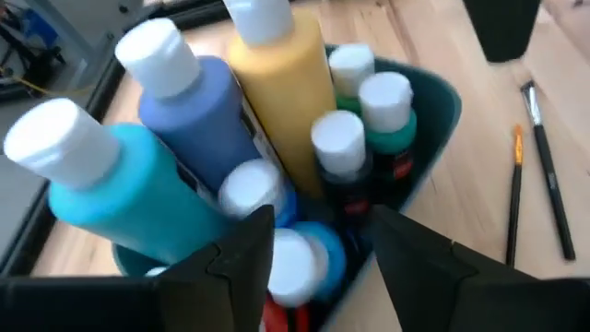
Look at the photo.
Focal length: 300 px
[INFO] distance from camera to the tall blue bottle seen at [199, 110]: 0.126 metres
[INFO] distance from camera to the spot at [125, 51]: 0.115 metres
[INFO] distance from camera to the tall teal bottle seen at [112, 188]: 0.117 metres
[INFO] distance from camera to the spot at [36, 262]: 0.289 metres
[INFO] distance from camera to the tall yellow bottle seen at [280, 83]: 0.140 metres
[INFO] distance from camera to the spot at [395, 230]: 0.083 metres
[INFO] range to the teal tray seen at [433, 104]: 0.186 metres
